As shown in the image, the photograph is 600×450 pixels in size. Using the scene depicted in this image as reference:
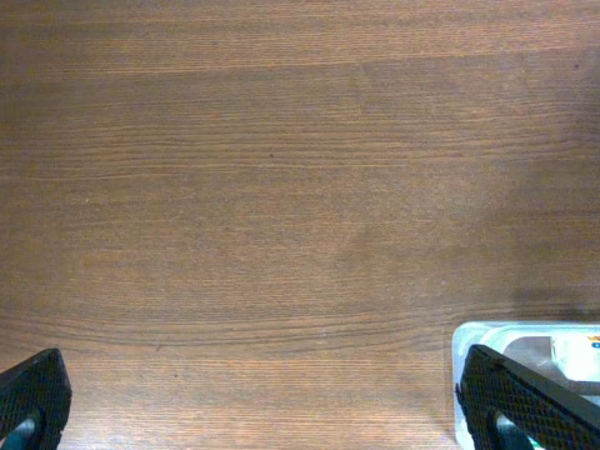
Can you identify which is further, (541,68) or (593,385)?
(541,68)

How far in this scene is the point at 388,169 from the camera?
0.388 metres

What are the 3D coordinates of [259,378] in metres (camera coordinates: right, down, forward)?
(-0.038, 0.140, 0.368)

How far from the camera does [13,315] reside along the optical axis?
0.377 metres

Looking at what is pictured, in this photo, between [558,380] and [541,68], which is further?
[541,68]

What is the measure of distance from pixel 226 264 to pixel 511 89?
315mm

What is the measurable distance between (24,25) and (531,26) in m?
0.517

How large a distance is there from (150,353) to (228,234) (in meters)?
0.134

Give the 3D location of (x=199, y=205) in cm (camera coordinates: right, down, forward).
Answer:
(-9.8, -1.9, 38.7)

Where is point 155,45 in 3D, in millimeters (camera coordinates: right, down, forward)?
(-149, -184, 406)

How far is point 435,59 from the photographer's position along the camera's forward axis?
400 millimetres

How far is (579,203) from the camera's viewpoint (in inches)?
15.08

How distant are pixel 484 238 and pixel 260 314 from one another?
0.215m

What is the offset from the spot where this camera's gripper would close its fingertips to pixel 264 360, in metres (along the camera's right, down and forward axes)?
(-0.025, 0.090, 0.275)

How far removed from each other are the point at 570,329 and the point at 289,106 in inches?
12.31

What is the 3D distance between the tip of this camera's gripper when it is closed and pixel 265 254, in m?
0.287

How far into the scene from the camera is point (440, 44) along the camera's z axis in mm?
401

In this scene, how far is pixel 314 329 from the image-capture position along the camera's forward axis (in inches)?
14.66

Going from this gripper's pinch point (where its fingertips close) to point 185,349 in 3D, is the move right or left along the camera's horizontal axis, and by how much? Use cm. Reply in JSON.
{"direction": "left", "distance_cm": 9.9}

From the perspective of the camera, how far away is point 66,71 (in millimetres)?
404

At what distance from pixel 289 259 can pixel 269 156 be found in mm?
100

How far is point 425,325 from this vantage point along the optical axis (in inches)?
14.64

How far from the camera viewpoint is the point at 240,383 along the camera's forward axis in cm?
36.8

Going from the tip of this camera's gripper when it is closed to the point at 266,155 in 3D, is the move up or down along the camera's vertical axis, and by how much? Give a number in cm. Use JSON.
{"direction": "up", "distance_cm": 10.1}

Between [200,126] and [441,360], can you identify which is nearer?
[441,360]
